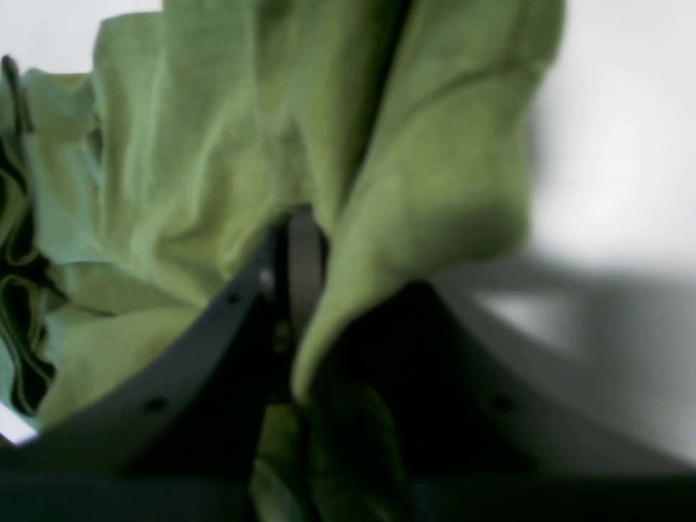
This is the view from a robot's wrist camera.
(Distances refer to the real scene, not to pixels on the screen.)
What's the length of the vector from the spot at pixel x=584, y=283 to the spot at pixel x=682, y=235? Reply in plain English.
The spot at pixel x=584, y=283 and the spot at pixel x=682, y=235 sit about 2.8 cm from each other.
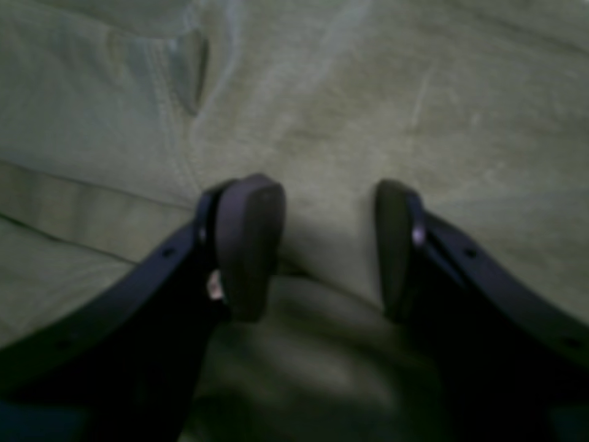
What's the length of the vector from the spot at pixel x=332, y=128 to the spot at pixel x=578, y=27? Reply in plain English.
The spot at pixel x=332, y=128 and the spot at pixel x=578, y=27 sit about 9.2 cm from each other.
